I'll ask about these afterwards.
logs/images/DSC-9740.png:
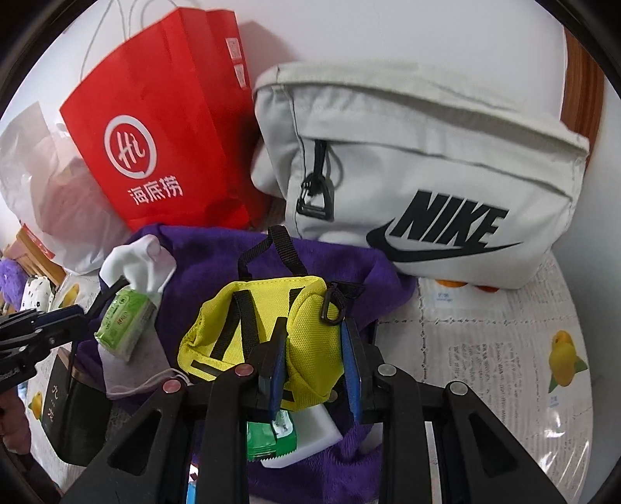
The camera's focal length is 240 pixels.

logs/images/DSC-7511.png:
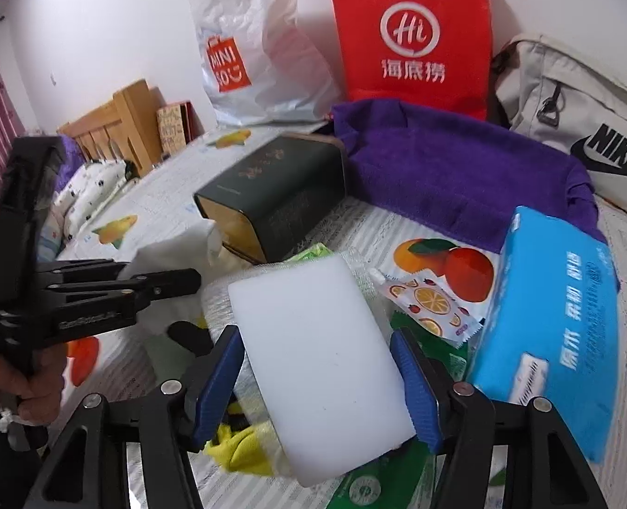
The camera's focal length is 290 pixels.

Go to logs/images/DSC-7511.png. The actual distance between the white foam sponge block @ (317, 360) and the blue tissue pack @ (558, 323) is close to 117 mm.
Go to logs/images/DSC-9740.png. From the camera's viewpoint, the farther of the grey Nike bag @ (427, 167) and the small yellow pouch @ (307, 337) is the grey Nike bag.
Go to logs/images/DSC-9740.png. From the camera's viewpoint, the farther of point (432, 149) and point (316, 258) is point (316, 258).
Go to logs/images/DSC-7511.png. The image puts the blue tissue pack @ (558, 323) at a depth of 97 mm.
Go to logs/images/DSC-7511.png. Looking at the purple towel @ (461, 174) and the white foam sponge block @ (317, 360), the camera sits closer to the white foam sponge block.
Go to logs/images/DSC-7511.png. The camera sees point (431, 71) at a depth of 320 mm.
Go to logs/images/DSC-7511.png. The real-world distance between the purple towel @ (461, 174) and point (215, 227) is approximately 261 mm.
